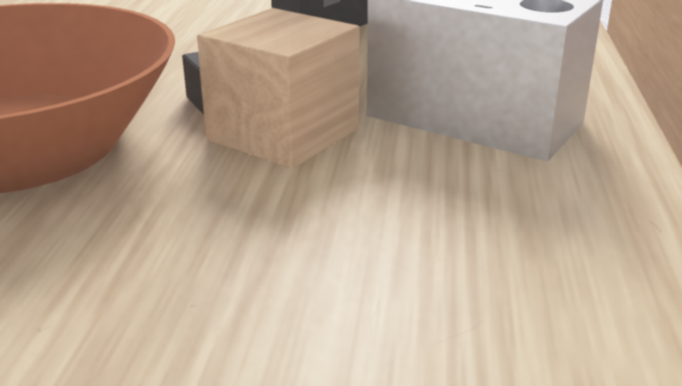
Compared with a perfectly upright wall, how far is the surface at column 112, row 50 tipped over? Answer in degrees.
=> 35
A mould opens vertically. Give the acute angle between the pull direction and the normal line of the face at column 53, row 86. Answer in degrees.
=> 52
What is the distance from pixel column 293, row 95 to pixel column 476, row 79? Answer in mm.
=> 84
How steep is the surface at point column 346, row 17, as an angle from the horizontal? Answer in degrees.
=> 90
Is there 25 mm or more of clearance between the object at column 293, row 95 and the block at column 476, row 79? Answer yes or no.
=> no
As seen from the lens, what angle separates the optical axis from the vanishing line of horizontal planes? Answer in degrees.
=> 29
